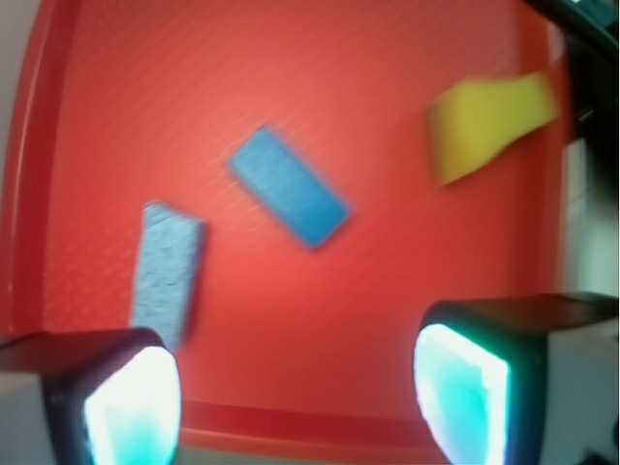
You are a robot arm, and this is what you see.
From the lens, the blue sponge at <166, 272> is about 14.9 cm away.
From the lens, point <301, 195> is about 15.3 cm away.
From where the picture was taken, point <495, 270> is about 17.2 cm away.
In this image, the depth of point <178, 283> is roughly 14.9 cm.
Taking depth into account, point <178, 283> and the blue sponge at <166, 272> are 0.8 cm apart.
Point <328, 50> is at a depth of 16.9 cm.
